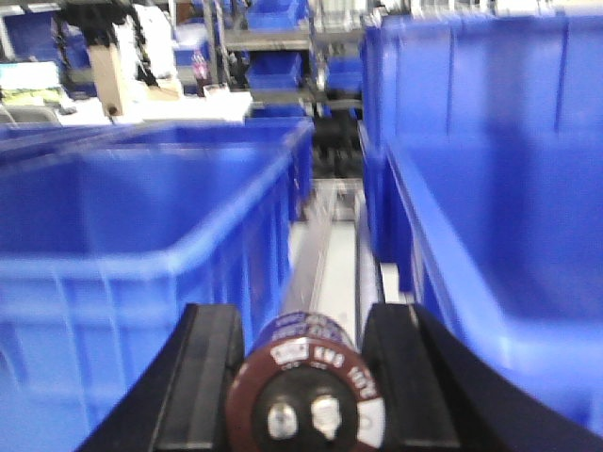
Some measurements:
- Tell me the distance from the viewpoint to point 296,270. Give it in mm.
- 647 mm
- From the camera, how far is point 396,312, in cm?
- 11 cm
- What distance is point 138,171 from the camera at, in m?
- 0.66 m
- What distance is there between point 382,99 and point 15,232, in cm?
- 47 cm
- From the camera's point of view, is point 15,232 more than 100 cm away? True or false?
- false
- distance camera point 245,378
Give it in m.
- 0.09 m
